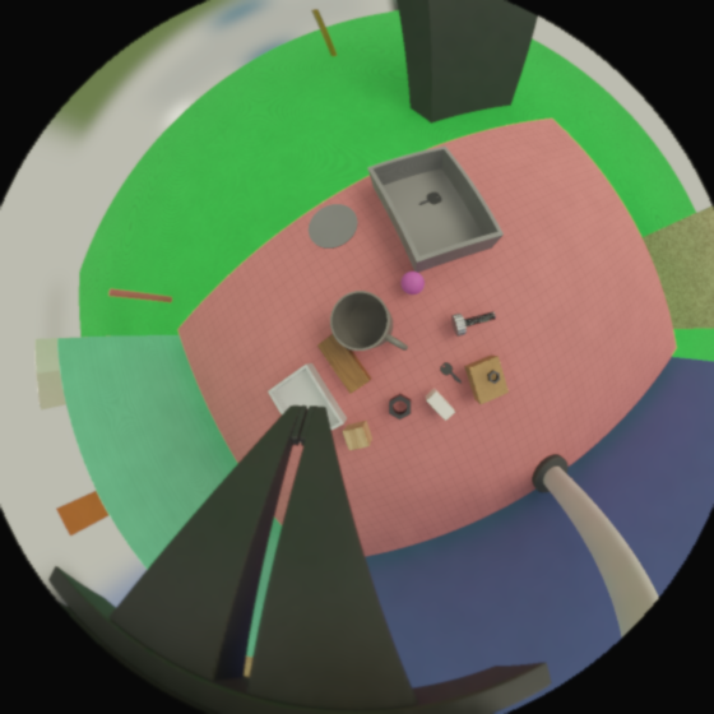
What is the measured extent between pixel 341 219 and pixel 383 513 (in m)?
0.614

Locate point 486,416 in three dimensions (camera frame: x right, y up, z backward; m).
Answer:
(0.238, -0.109, -0.389)

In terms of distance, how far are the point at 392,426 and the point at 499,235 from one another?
0.382m

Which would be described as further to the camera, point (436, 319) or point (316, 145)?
point (316, 145)

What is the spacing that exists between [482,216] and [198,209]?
2.052m

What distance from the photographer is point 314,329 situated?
0.446 m

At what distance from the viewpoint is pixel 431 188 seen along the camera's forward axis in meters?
0.375

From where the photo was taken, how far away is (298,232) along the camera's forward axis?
440 mm

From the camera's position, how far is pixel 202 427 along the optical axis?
52.0 centimetres

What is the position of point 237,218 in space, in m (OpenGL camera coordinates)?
(-0.802, 0.931, -1.292)

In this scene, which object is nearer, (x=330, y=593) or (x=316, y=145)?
(x=330, y=593)

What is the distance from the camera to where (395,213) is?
33.5cm

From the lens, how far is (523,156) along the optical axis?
318 millimetres

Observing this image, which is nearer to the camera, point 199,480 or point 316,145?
point 199,480

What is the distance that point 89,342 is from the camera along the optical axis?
0.952 ft

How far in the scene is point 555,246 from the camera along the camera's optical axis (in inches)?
13.06

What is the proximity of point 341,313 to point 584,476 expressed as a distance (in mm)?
634
